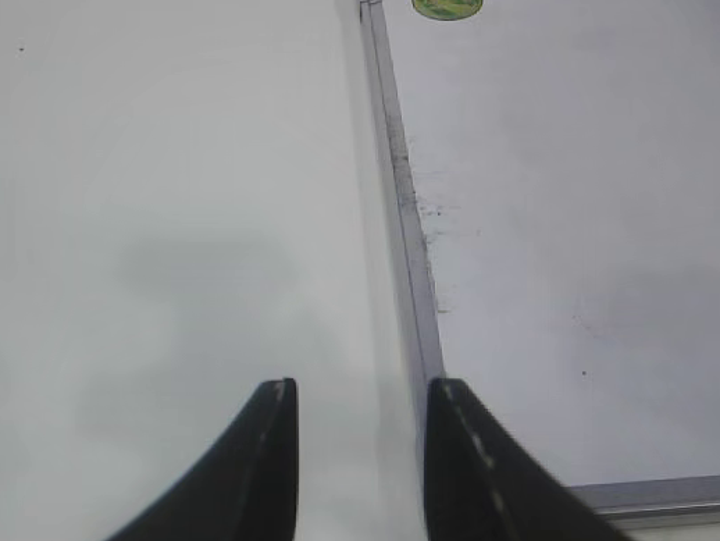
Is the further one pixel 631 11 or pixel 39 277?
pixel 631 11

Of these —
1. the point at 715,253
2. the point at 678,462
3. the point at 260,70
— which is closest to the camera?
the point at 678,462

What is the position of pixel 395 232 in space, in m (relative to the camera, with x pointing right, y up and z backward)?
(0.020, 0.022, -0.392)

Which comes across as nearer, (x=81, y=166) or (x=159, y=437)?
(x=159, y=437)

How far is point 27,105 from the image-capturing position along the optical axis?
0.471m

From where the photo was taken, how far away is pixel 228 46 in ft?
1.668

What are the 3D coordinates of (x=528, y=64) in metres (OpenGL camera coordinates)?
(0.118, 0.144, -0.478)

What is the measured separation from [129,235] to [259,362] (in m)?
0.119

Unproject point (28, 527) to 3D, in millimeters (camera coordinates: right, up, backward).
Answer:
(-142, -110, -297)

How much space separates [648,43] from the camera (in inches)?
19.18

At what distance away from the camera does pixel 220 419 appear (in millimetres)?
326

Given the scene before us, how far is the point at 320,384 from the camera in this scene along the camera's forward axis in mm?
336

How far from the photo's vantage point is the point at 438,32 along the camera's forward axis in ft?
1.651

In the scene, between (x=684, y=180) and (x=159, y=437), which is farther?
(x=684, y=180)

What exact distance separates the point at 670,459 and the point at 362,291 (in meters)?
0.165

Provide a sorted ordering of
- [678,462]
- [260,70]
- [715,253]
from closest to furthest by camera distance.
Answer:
[678,462]
[715,253]
[260,70]

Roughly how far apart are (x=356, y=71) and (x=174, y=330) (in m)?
0.235

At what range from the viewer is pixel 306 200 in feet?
1.348

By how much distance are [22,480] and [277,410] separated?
26.0 centimetres

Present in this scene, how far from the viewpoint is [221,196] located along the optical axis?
0.414 metres

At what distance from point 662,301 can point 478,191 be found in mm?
117

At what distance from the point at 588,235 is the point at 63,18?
1.412 feet

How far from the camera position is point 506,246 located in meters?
0.383
